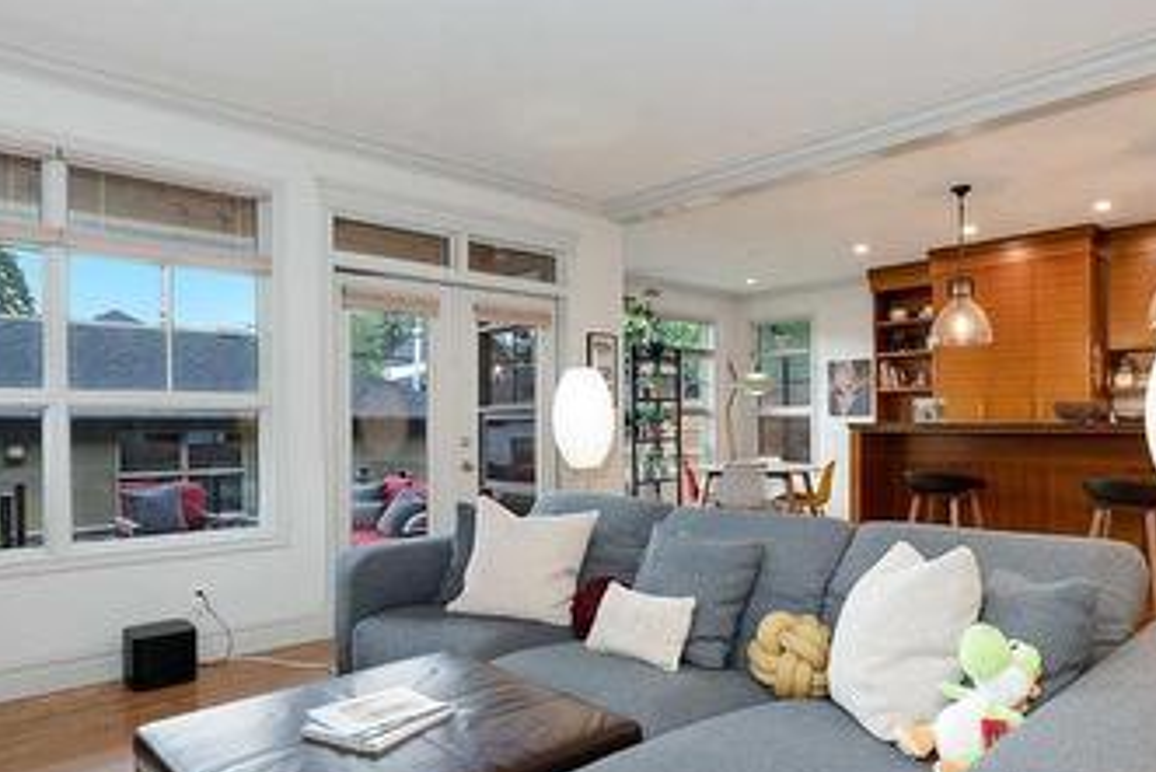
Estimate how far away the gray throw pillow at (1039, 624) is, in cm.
175.5
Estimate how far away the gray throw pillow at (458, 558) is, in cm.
304.9
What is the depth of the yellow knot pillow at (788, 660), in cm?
211.5
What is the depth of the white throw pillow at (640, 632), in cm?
236.9
